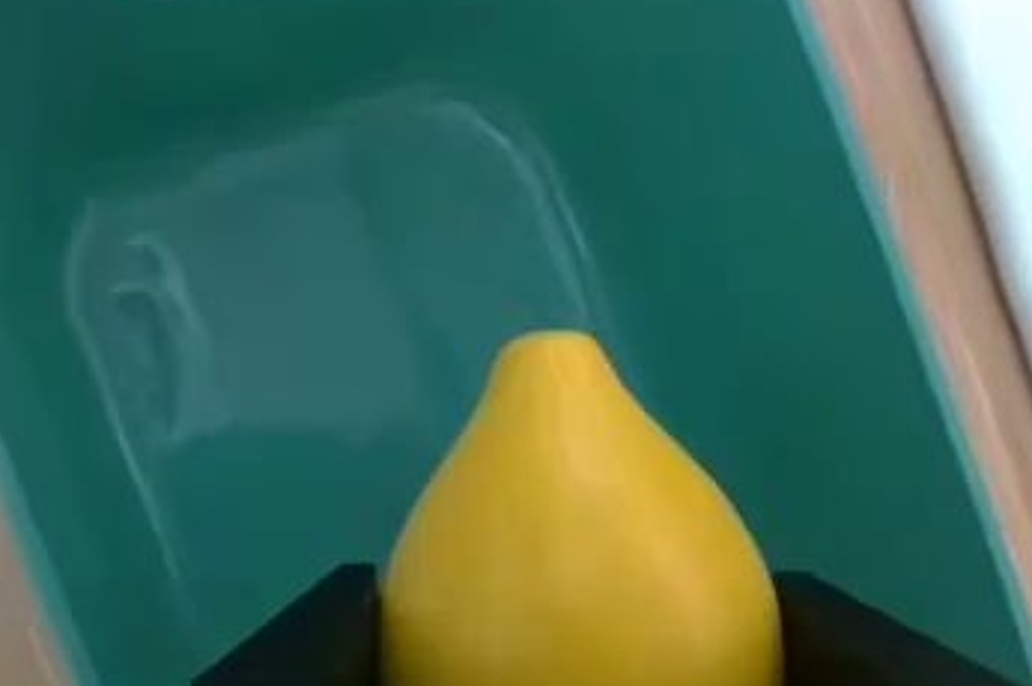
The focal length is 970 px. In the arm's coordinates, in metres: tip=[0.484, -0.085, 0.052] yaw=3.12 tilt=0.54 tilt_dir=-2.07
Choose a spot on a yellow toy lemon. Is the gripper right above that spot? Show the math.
Yellow toy lemon: at (580, 621)
Going straight down, the gripper lands at: (598, 625)
Gap right in the image ~ -0.008 m
Gap up in the image ~ 0.002 m
Image right, in the arm's axes = (cos(yaw), sin(yaw)) = (cos(3.12), sin(3.12)) = (-1.000, 0.022)
Image up, in the arm's axes = (-sin(yaw), cos(yaw)) = (-0.022, -1.000)
Move = gap right * image right + gap up * image up = -0.008 * (-1.000, 0.022) + 0.002 * (-0.022, -1.000) = (0.008, -0.002) m
New position = tip + move = (0.484, -0.085) + (0.008, -0.002) = (0.492, -0.087) m
Distance to move = sqrt(0.008**2 + (-0.002)**2) = 0.008 m
Lined up (within 0.02 m)? 0.008 < 0.02, so yes
